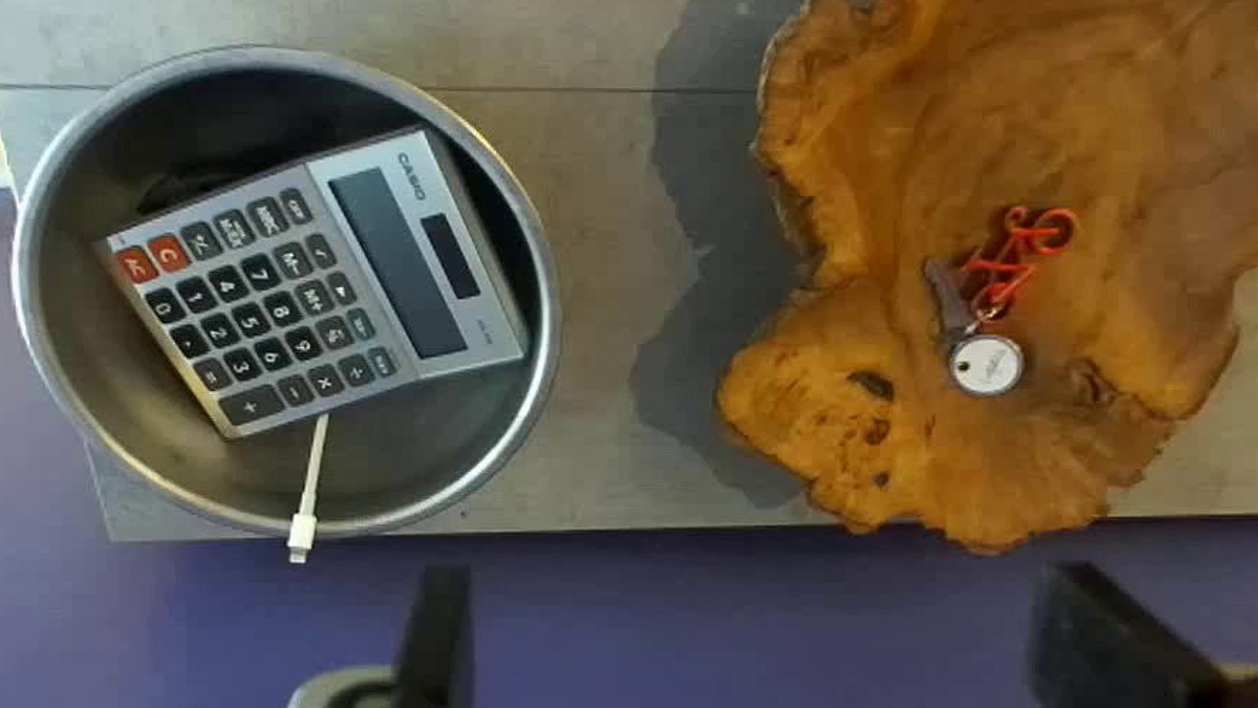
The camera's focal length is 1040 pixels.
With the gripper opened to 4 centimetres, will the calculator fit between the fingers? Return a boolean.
False

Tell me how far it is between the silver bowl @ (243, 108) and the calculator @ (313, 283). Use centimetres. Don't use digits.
Seven centimetres.

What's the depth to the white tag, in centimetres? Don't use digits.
Forty-eight centimetres.

